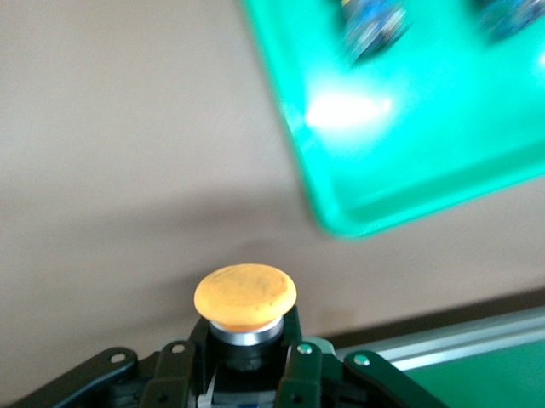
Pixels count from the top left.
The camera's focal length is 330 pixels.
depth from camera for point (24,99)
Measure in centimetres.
approximately 24.6 centimetres
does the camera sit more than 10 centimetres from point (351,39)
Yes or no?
yes
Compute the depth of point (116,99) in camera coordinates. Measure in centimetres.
approximately 24.7 centimetres
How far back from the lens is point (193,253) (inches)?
approximately 10.3 inches
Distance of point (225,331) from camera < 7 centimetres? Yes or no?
no
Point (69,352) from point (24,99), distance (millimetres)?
approximately 206 millimetres
